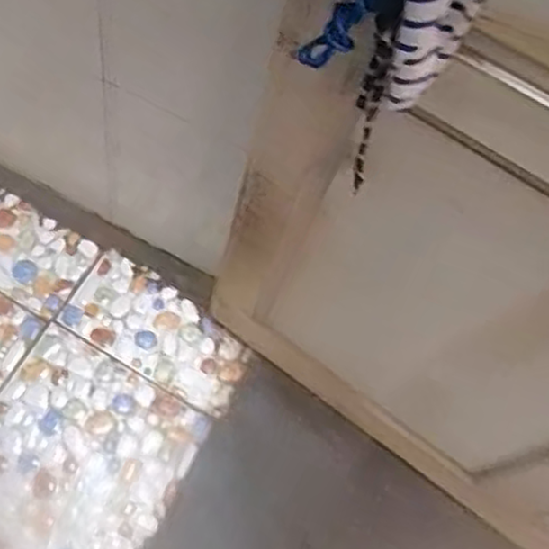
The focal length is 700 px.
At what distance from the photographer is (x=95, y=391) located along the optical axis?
103.2 centimetres

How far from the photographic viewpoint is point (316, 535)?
0.998 m

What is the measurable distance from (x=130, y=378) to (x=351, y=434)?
1.060 ft

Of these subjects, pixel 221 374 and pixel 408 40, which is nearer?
pixel 408 40

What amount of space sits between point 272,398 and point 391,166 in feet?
1.870

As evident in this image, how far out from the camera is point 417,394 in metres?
0.846

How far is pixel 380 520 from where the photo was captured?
39.63 inches

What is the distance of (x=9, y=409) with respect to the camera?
1013mm

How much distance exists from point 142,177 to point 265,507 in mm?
520

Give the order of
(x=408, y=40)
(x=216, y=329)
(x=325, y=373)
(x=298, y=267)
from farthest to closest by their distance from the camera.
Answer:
(x=216, y=329)
(x=325, y=373)
(x=298, y=267)
(x=408, y=40)

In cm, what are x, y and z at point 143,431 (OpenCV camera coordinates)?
(-18.8, 22.0, 102.3)

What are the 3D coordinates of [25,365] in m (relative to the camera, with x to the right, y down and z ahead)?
(-0.367, 0.134, 1.029)

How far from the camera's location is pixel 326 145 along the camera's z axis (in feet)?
2.026

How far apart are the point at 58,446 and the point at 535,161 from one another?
2.569 feet

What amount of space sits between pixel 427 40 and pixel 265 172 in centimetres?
30.7

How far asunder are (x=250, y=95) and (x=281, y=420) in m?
0.505

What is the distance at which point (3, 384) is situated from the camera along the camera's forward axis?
3.346ft

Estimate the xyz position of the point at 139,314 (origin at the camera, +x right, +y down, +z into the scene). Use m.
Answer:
(-0.207, 0.061, 1.079)

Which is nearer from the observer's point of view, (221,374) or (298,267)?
(298,267)

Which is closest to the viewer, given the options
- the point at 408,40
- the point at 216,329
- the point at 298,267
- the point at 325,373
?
the point at 408,40

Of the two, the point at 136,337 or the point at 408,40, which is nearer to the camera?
the point at 408,40

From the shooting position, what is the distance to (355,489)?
1.016 m

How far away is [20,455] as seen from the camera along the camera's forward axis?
998 millimetres
